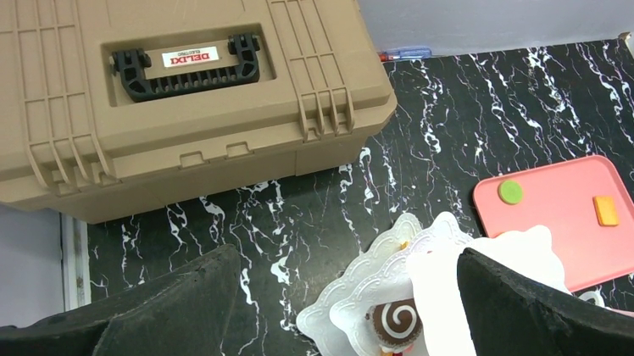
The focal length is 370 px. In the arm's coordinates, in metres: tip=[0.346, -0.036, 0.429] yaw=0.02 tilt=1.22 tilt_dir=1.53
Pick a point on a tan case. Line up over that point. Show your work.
Tan case: at (108, 156)
Going straight down, the gripper lands at: (301, 310)
Gap right in the picture ≈ -0.204 m
Gap up in the picture ≈ 0.133 m
Picture right, in the arm's axes = (cos(yaw), sin(yaw)) = (cos(0.02), sin(0.02)) = (1.000, 0.020)
Picture up, in the arm's axes = (-sin(yaw), cos(yaw)) = (-0.020, 1.000)
Move = gap right × picture right + gap up × picture up = -0.204 × (1.000, 0.020) + 0.133 × (-0.020, 1.000) = (-0.207, 0.129) m
Goal = tip + move = (0.346, -0.036) + (-0.207, 0.129) = (0.139, 0.093) m
Length of the move = √((-0.207)² + 0.129²) = 0.244 m
Already lined up (within 0.02 m)? 0.244 ≥ 0.02, so no
